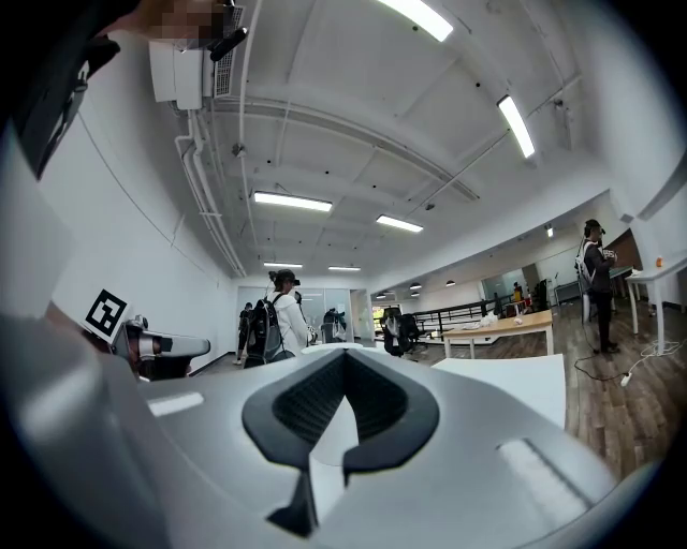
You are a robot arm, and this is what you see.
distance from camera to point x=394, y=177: 276.3cm
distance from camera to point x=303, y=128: 172.8cm
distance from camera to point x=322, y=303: 531.9cm
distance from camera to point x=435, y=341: 399.5cm
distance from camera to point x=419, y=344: 425.5cm
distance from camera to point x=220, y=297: 374.6cm
